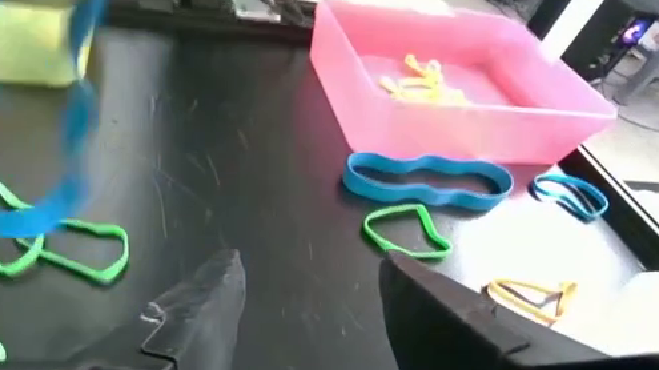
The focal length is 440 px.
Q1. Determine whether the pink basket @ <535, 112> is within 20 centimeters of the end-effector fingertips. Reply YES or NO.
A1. NO

